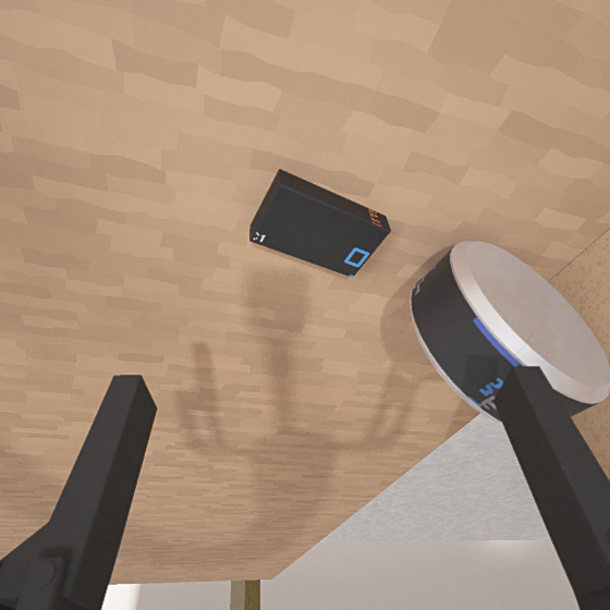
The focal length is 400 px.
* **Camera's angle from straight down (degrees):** 48
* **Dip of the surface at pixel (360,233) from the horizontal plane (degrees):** 0
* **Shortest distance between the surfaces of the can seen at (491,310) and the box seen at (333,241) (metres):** 0.026
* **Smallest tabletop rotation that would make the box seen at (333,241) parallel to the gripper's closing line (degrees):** 28
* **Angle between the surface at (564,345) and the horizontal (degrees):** 90
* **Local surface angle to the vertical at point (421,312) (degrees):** 3
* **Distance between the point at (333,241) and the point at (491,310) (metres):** 0.069
